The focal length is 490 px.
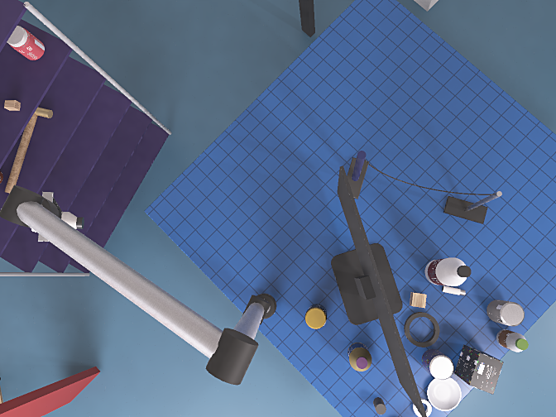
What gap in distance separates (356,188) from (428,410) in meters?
0.687

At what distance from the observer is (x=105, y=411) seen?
213.2 centimetres

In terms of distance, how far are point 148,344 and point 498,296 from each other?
1.454m

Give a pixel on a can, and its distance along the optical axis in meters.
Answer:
[505,313], 1.320 meters

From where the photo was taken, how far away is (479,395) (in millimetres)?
1983

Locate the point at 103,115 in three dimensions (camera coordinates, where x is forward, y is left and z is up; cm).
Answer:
(184.2, 65.3, 34.8)

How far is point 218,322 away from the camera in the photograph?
2.134 meters

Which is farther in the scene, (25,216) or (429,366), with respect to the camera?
(429,366)

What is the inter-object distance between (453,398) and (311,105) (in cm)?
99.2

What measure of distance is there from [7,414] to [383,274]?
4.134 feet

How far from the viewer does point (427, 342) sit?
142.4 centimetres

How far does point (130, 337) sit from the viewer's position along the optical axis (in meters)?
2.164

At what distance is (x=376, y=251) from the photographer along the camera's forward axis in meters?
1.489

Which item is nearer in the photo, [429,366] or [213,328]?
[213,328]

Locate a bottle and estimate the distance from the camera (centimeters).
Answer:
(447, 271), 125.7 centimeters

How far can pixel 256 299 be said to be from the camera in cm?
131.8

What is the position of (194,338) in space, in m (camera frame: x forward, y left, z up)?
(0.736, 0.125, -0.195)

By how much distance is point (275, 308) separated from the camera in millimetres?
1487

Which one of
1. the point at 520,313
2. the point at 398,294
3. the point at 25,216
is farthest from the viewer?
the point at 398,294
